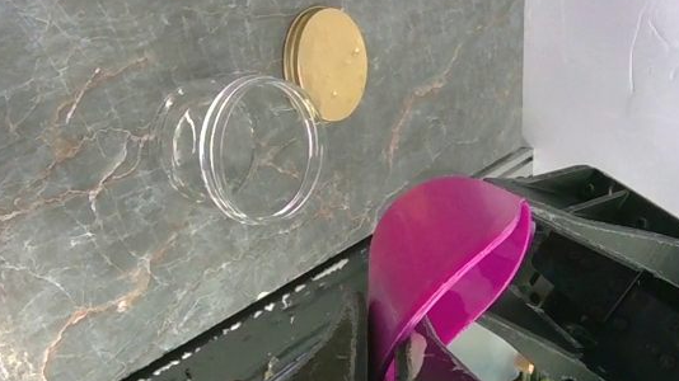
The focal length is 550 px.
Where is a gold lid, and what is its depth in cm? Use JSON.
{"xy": [323, 45], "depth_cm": 39.9}
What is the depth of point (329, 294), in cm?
46.6
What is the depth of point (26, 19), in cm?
24.6
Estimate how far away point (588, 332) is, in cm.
26.1
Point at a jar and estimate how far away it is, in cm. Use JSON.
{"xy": [240, 153], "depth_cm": 36.3}
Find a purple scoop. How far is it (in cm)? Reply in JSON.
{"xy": [450, 241], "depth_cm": 12.3}
